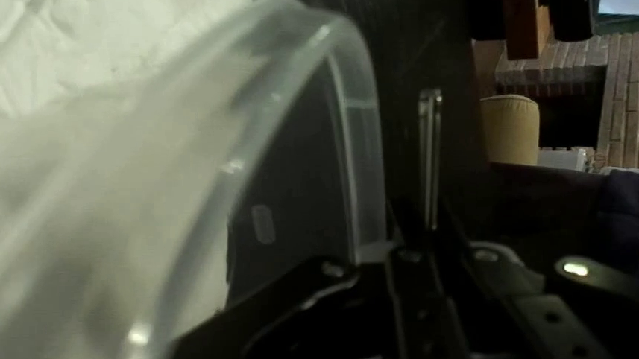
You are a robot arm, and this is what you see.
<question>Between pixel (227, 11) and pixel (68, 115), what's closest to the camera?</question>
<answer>Pixel (68, 115).</answer>
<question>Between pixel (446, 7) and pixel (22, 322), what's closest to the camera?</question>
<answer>Pixel (22, 322).</answer>
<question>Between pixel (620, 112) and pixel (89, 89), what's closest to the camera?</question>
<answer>Pixel (89, 89).</answer>
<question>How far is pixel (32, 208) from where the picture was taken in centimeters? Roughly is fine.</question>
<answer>15 centimetres.</answer>
